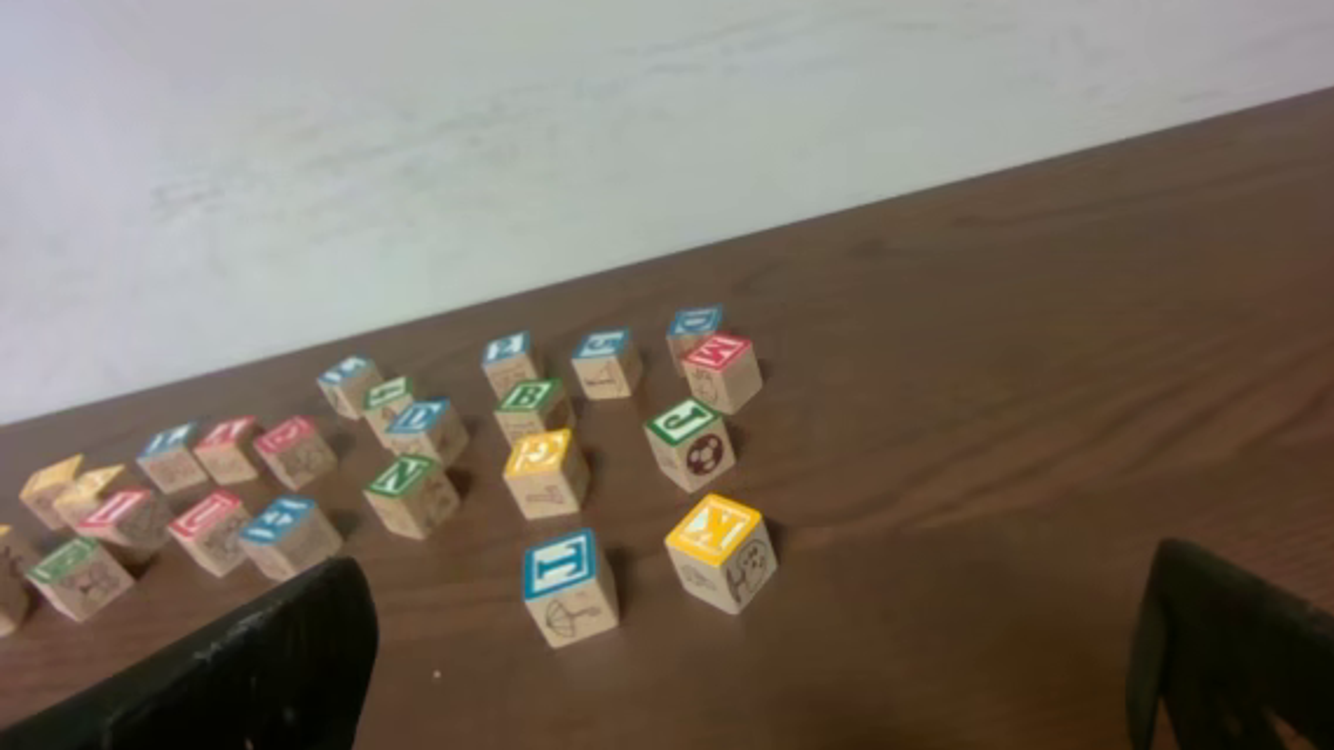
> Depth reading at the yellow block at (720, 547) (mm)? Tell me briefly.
Around 293 mm.
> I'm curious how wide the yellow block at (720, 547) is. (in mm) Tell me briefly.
Close to 42 mm.
